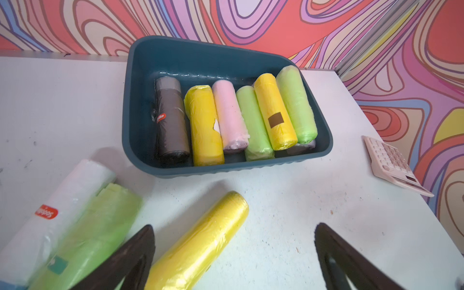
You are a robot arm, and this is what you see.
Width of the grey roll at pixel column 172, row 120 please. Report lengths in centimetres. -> Approximately 4.7 cm.
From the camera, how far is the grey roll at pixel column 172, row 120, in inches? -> Approximately 10.4 in.
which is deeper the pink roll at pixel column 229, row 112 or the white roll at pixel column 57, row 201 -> The pink roll.
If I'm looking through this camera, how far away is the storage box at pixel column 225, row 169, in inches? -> Approximately 8.6 in.
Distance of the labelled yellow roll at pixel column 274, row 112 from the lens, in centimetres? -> Approximately 27.9 cm.
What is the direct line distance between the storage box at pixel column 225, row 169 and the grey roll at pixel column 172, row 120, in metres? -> Approximately 0.120 m.
